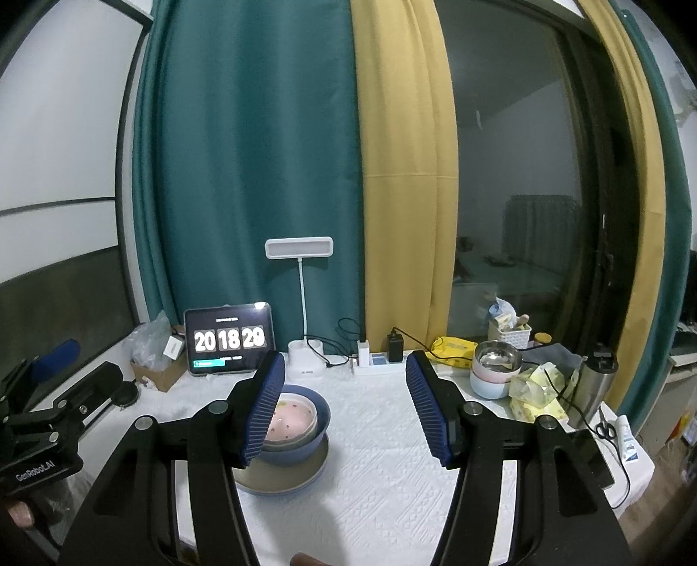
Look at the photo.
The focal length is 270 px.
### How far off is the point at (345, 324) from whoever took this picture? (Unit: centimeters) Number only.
73.6

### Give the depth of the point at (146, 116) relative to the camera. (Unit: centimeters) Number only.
46.7

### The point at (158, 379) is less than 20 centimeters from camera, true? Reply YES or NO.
NO

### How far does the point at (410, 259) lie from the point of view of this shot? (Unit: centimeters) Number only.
62.2

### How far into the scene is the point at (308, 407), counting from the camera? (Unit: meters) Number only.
0.409

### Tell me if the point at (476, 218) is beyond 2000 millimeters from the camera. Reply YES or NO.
NO

